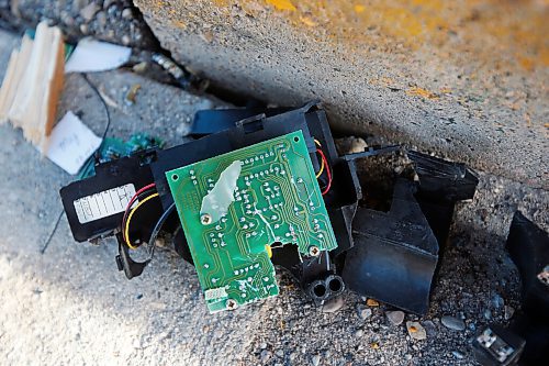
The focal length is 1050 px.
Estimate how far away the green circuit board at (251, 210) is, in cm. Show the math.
Edges: (230, 151), (276, 295)
Actual size ≈ 9.5 cm
Apparent size = sqrt((276 - 230)^2 + (295 - 151)^2) = 151 px
Distance from the camera = focal length * actual size / apparent size = 1050 * 9.5 / 151 = 66.1 cm
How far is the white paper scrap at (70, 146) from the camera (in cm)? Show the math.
Edges: (86, 125), (54, 163)
Actual size ≈ 3.7 cm
Apparent size = sqrt((86 - 54)^2 + (163 - 125)^2) = 50 px
Distance from the camera = focal length * actual size / apparent size = 1050 * 3.7 / 50 = 77.7 cm
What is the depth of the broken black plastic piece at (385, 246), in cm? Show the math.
Edges: (409, 181), (381, 302)
Actual size ≈ 8.0 cm
Apparent size = sqrt((409 - 381)^2 + (302 - 181)^2) = 124 px
Distance from the camera = focal length * actual size / apparent size = 1050 * 8.0 / 124 = 67.7 cm
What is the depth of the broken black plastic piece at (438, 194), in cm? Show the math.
Edges: (406, 152), (446, 239)
Actual size ≈ 6.2 cm
Apparent size = sqrt((446 - 406)^2 + (239 - 152)^2) = 96 px
Distance from the camera = focal length * actual size / apparent size = 1050 * 6.2 / 96 = 67.8 cm
